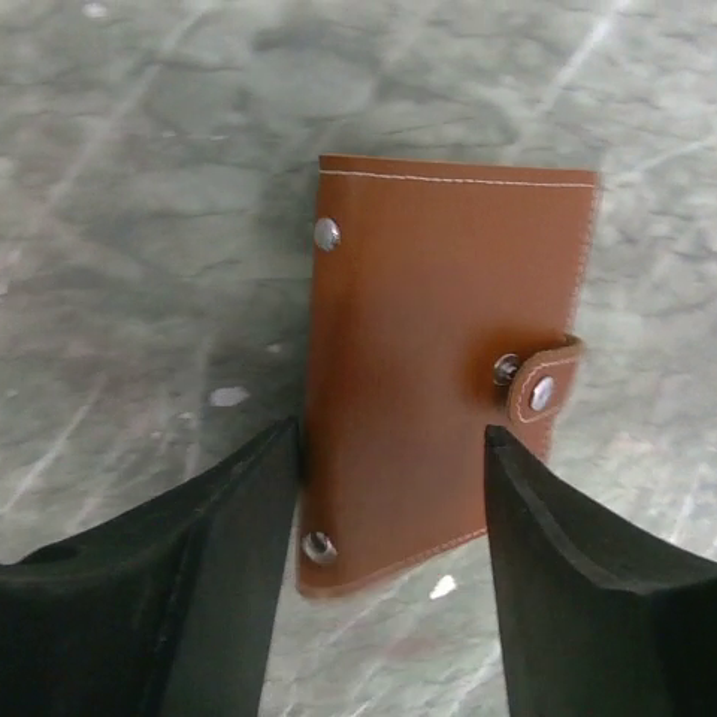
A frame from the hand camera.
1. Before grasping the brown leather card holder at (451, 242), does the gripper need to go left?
no
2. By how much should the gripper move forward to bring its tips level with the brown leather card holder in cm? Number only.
3.2
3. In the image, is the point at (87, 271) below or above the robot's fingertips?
above
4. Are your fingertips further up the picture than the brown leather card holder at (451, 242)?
no
